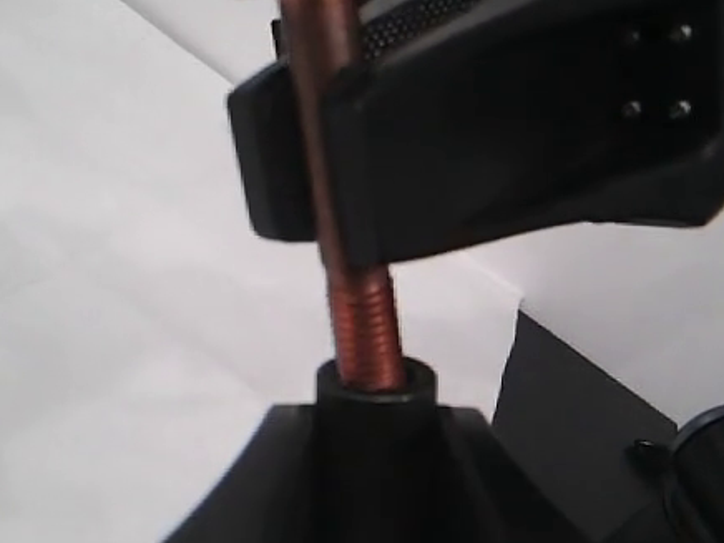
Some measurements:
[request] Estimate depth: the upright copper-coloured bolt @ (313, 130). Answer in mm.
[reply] About 98 millimeters.
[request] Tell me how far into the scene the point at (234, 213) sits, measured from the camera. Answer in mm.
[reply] 614 millimeters.
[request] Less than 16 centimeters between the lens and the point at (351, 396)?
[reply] Yes.
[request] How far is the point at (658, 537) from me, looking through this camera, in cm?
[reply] It's roughly 45.0 centimeters from the lens.
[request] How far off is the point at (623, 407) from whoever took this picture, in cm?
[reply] 72.8 centimeters, roughly.
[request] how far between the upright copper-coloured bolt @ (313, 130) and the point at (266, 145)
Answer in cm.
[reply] 0.9 centimeters
